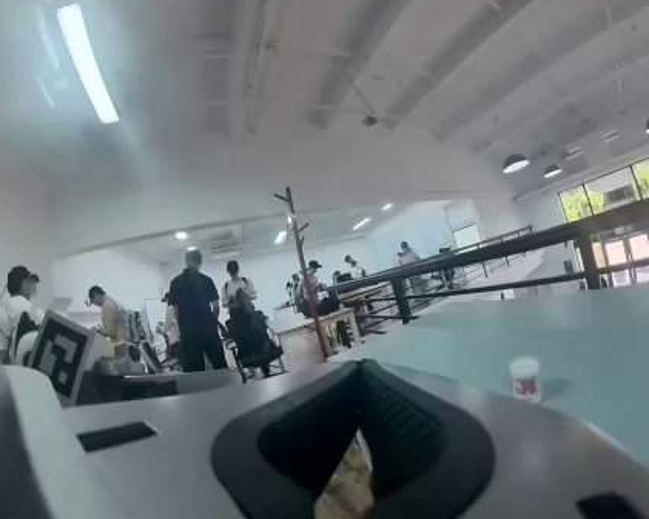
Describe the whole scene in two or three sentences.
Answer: A wide, bright indoor room with white walls and a high ceiling has several people standing around in the background, some wearing caps. In the foreground is a dark gripper-like part over a grey surface, with a pale blue-green surface to the right holding a small white and red container. A black railing runs along the right side, near large windows.
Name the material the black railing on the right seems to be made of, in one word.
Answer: Metal
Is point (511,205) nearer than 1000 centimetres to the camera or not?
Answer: yes
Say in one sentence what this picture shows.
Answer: The picture shows a view past a dark gripper toward a large white room where several people are gathered beyond a small container on a pale surface.
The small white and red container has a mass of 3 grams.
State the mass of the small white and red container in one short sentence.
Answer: The container has a mass of 3 grams.
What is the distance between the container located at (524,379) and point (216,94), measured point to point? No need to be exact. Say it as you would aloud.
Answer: three hundred seventy-eight centimetres
